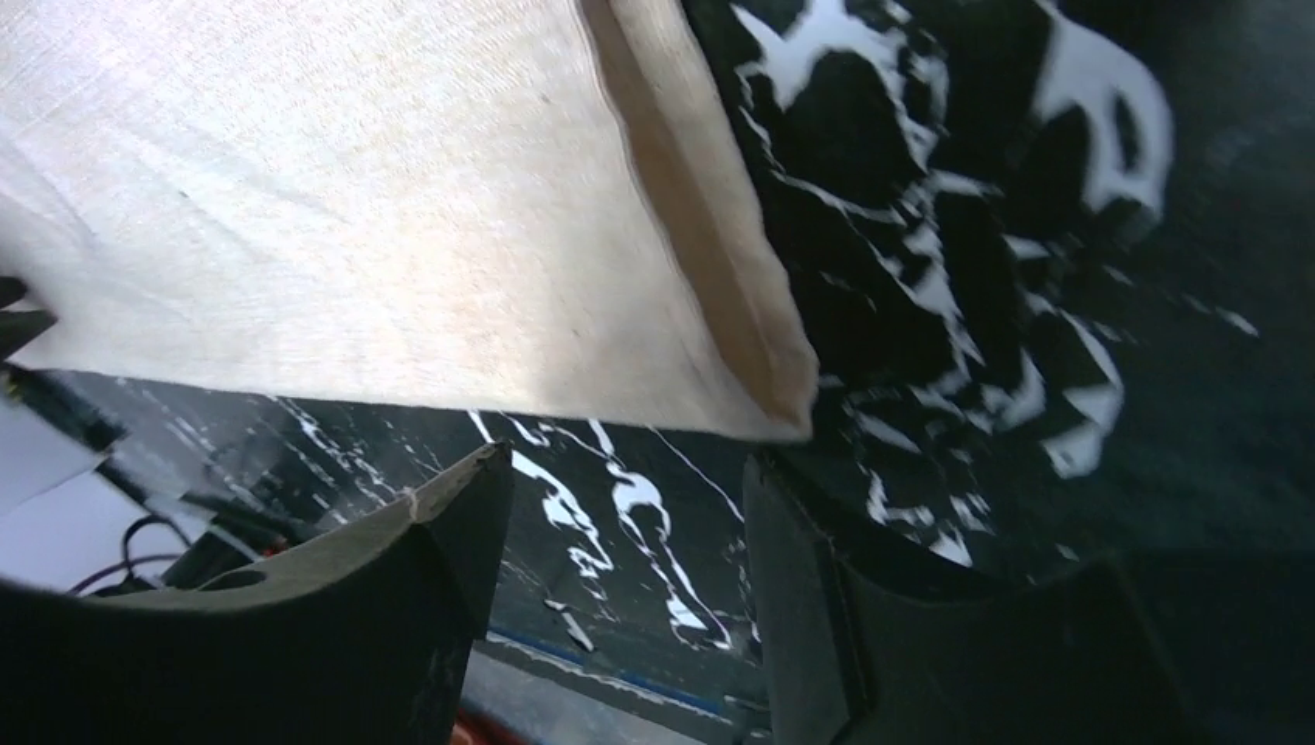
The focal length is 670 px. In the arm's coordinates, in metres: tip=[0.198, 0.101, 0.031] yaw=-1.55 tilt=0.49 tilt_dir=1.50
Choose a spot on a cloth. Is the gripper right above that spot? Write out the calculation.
Cloth: pixel (363, 200)
Spot straight below the gripper: (655, 410)
Gap right in the picture: about -0.078 m
Gap up in the picture: about 0.033 m
Picture right, in the arm's axes = (cos(yaw), sin(yaw)) = (cos(-1.55), sin(-1.55)) = (0.021, -1.000)
Picture up, in the arm's axes = (-sin(yaw), cos(yaw)) = (1.000, 0.021)
Move = gap right * picture right + gap up * picture up = -0.078 * (0.021, -1.000) + 0.033 * (1.000, 0.021) = (0.031, 0.079) m
Goal = tip + move = (0.198, 0.101) + (0.031, 0.079) = (0.229, 0.180) m
Distance to move = sqrt(0.031^2 + 0.079^2) = 0.085 m
Lined up (within 0.02 m)? 0.085 >= 0.02, so no
